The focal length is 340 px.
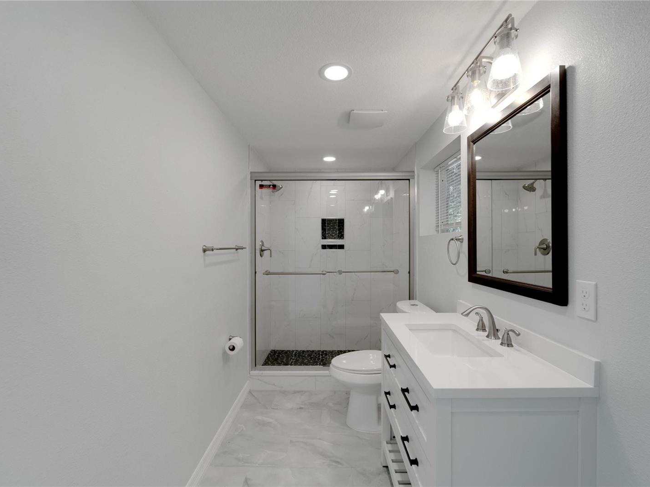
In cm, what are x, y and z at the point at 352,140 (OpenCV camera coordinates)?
(24, -90, 297)

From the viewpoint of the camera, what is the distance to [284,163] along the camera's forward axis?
3.90 meters

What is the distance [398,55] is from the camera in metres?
1.62

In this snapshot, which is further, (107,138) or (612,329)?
(107,138)

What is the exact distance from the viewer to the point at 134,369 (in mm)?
1315

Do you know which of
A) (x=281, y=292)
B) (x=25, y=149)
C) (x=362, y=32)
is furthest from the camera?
(x=281, y=292)

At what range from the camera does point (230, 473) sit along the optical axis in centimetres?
192

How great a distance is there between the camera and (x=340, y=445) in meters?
2.19

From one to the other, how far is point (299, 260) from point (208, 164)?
4.84 feet

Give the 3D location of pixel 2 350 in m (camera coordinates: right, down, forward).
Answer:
(-0.74, 0.25, 0.81)

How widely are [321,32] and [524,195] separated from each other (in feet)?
3.58

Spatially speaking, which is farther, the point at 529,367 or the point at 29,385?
the point at 529,367

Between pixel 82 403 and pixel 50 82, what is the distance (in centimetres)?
92

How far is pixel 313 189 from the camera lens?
3235mm

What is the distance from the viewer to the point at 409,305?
2.86 metres

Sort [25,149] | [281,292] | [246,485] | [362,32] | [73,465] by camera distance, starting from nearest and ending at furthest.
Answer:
[25,149] < [73,465] < [362,32] < [246,485] < [281,292]

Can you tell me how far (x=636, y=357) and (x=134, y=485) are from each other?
5.56 ft

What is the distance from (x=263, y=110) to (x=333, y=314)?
1973 millimetres

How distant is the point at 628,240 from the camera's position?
34.8 inches

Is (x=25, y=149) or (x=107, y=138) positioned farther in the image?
(x=107, y=138)

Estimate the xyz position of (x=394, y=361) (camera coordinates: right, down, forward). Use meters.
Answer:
(0.33, 0.56, 1.61)

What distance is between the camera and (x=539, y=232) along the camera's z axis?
1.28 m

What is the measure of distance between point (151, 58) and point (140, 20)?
0.13 m
